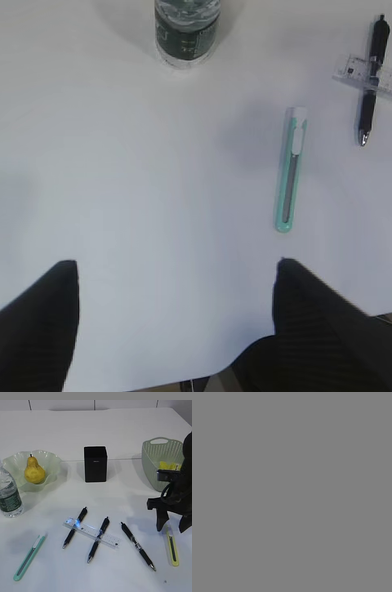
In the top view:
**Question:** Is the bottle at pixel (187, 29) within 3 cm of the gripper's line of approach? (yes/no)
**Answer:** No

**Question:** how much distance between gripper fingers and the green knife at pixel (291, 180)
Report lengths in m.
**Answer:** Approximately 0.307 m.

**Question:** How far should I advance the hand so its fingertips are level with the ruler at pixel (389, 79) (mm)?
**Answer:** Approximately 337 mm.

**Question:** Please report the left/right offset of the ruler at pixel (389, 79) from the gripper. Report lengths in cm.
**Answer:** 22.8 cm to the right.

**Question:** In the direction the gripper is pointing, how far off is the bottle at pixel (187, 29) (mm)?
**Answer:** Looks like 270 mm.

